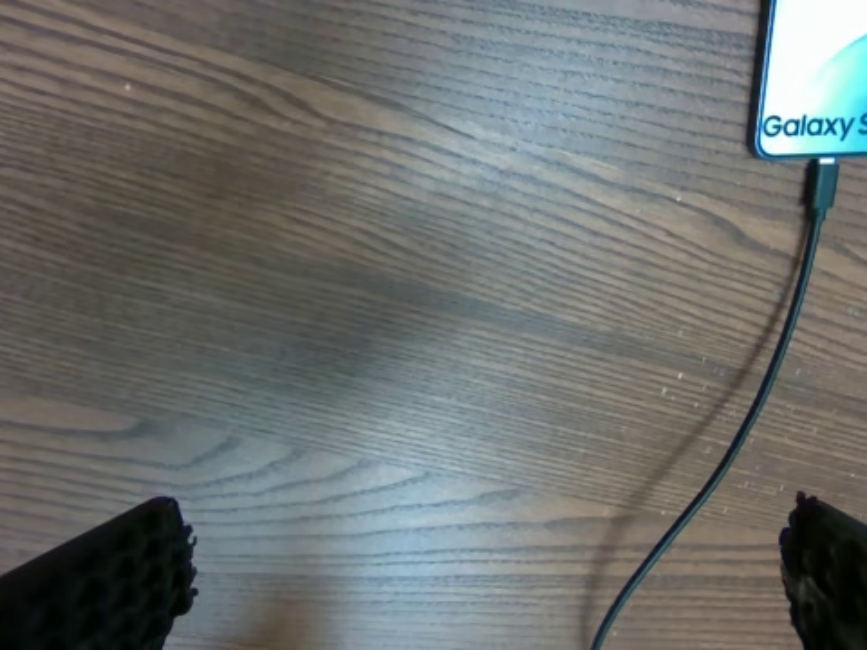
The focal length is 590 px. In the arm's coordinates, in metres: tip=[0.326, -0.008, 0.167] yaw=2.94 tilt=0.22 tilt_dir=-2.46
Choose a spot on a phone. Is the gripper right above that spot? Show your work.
Phone: at (844, 74)
Spot straight below the gripper: (414, 290)
Gap right in the image ≈ 0.184 m
Gap up in the image ≈ 0.093 m
Image right, in the arm's axes = (cos(yaw), sin(yaw)) = (cos(2.94), sin(2.94)) = (-0.980, 0.200)
Image up, in the arm's axes = (-sin(yaw), cos(yaw)) = (-0.200, -0.980)
Move = gap right · image right + gap up · image up = 0.184 · (-0.980, 0.200) + 0.093 · (-0.200, -0.980) = (-0.199, -0.054) m
Goal = tip + move = (0.326, -0.008) + (-0.199, -0.054) = (0.127, -0.062) m
Distance to move = √((-0.199)² + (-0.054)²) = 0.206 m
Lined up (within 0.02 m)? 0.206 ≥ 0.02, so no
